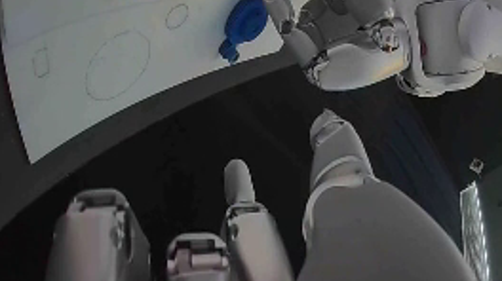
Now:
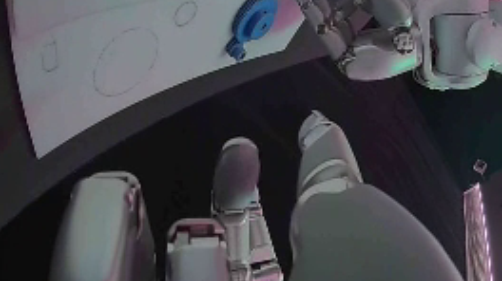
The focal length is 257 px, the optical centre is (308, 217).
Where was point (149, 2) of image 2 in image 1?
[139, 6]
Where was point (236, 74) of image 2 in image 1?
[231, 76]
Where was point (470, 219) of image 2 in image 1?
[466, 218]
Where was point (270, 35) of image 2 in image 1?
[264, 36]
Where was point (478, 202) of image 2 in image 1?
[474, 201]
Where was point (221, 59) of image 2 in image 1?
[214, 61]
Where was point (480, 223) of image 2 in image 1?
[475, 222]
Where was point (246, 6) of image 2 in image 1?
[238, 8]
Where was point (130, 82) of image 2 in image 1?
[122, 86]
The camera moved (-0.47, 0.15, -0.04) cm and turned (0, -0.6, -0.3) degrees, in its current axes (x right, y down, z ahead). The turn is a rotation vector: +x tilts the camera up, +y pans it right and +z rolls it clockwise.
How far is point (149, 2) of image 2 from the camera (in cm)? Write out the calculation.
Same point in image 1: (139, 6)
Lens distortion: too large to triangulate
Depth by eye ≈ 14.7 cm
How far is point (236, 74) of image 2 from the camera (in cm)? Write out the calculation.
Same point in image 1: (231, 76)
Lens distortion: too large to triangulate
Depth by eye ≈ 38.8 cm
